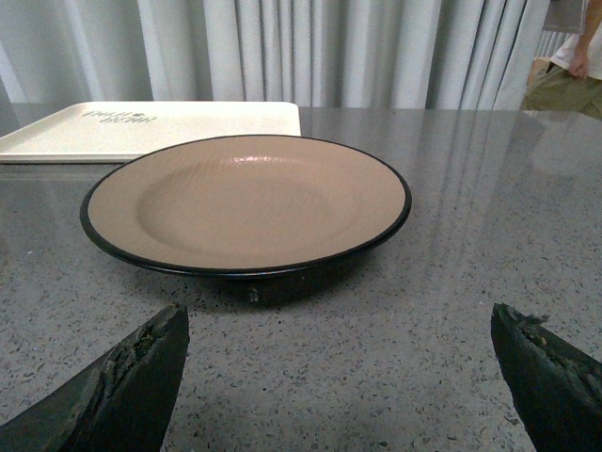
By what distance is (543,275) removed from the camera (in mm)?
258

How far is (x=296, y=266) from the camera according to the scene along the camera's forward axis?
18.0 cm

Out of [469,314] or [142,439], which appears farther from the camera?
[469,314]

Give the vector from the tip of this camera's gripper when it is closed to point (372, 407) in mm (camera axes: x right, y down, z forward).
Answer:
(25, 58, 70)

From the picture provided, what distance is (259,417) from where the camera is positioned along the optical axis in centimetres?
16.5

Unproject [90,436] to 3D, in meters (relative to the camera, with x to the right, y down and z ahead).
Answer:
(-0.037, 0.036, 0.064)

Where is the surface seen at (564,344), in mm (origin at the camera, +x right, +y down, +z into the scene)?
(58, 25, 82)

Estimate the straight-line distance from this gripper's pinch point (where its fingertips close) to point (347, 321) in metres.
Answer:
0.12

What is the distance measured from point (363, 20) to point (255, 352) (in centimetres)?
61.2

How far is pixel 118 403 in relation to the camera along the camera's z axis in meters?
0.07

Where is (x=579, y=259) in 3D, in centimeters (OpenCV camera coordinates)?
(20.7, 2.2, 27.5)

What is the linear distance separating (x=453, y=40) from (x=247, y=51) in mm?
356

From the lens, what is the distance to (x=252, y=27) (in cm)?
63.2

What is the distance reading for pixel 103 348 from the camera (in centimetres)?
19.8

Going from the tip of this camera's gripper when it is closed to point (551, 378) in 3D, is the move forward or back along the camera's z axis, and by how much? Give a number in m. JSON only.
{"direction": "back", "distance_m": 0.022}

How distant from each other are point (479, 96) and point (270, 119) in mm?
387

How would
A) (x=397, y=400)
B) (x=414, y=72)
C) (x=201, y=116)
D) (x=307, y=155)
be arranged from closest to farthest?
(x=397, y=400), (x=307, y=155), (x=201, y=116), (x=414, y=72)

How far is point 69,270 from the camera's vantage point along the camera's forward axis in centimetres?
25.7

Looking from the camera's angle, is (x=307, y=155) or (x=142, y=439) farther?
(x=307, y=155)

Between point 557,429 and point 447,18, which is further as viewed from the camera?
point 447,18

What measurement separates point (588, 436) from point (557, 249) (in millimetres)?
260

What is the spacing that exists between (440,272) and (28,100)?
801 mm

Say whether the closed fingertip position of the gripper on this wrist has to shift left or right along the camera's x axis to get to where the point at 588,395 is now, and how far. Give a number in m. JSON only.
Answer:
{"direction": "right", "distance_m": 0.046}

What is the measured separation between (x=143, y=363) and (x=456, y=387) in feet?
0.51

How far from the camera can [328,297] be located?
0.23m

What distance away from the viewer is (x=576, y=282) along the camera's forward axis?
0.25 meters

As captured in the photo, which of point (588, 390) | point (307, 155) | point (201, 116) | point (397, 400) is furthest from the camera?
point (201, 116)
